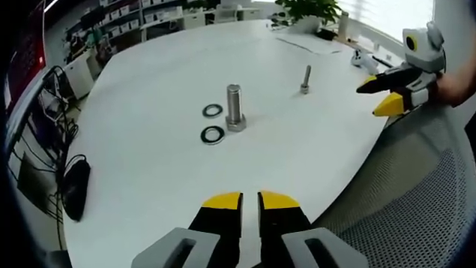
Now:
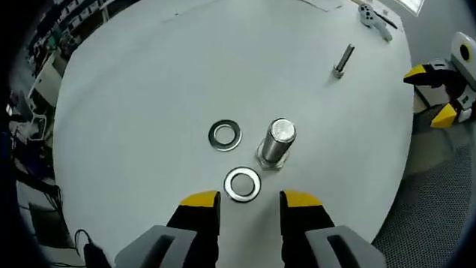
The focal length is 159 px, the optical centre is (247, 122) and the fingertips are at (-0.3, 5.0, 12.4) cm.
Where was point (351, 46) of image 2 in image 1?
[310, 66]
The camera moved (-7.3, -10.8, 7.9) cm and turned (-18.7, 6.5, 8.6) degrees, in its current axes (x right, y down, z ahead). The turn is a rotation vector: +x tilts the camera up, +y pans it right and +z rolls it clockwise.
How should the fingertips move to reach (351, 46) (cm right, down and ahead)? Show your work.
In image 1: (310, 66)
Lens distortion: too large to triangulate
Depth ≈ 16.3 cm
Right of the camera ≈ 14.1 cm
Down from the camera ≈ -10.1 cm
Offset = (right, down, depth) - fingertips = (14.1, -10.1, 16.3) - (-0.3, 5.0, 12.4) = (14.4, -15.1, 3.9) cm
Would the fingertips close on that exact spot? no
